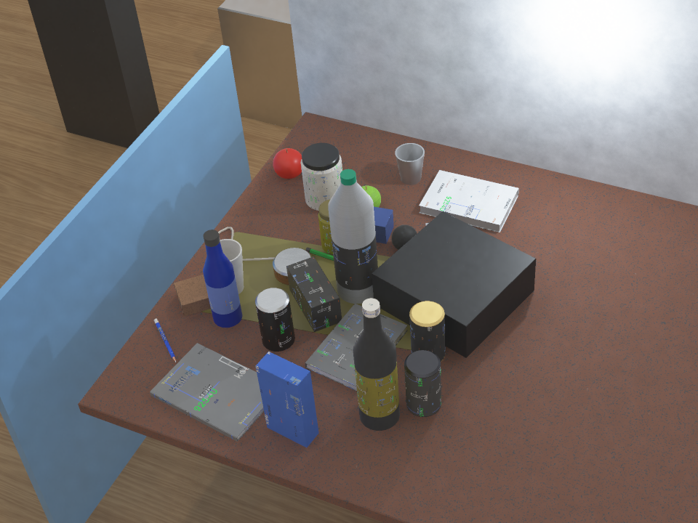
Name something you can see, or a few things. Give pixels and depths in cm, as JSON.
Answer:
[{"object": "can", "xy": [423, 383], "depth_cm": 214.2}]

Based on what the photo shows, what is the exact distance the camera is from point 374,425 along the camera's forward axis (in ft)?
7.191

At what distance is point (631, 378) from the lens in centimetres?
224.8

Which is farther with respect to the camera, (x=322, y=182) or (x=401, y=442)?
(x=322, y=182)

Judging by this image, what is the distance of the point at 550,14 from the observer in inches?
94.85

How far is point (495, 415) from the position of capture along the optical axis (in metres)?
2.209

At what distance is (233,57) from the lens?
377.3 centimetres

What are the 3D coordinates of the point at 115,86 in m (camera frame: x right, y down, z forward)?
(-0.724, -0.544, 3.682)

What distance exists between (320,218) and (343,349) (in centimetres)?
31.1

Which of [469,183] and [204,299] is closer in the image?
[204,299]

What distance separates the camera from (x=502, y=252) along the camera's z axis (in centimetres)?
237.8

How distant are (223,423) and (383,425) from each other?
30.0 centimetres

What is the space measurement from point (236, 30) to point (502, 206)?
143.4 centimetres

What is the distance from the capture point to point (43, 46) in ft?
12.156

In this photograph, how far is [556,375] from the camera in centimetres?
226.6

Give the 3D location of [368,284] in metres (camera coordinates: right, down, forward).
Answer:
(0.039, 0.046, 2.402)

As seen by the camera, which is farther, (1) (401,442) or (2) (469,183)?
(2) (469,183)

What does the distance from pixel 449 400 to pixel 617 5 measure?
0.840 m
